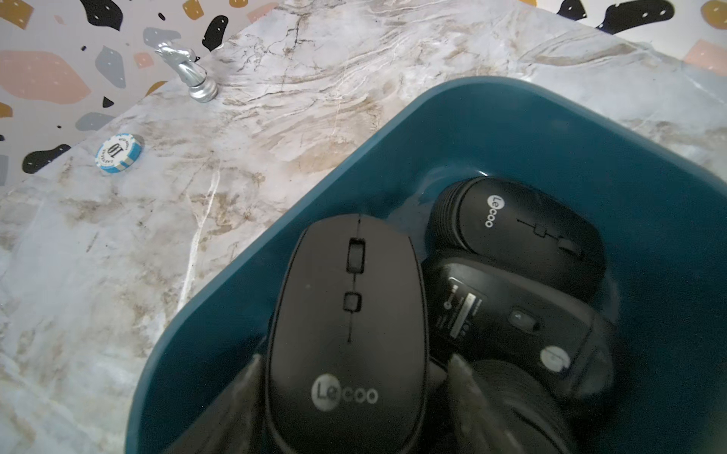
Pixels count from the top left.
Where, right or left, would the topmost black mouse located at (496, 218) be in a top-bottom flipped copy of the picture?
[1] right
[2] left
1
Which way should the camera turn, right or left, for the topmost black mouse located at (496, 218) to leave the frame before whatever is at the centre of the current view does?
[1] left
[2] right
1
